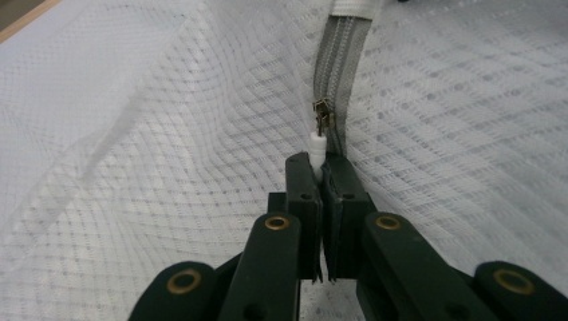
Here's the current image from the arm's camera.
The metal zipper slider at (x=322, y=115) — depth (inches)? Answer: Estimated at 3.9 in.
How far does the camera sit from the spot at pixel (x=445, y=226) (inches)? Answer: About 4.5 in.
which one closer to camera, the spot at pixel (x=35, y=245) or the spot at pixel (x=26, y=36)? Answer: Pretty sure it's the spot at pixel (x=35, y=245).
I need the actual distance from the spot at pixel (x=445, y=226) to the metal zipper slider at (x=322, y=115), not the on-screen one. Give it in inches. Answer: Straight line: 2.7 in.
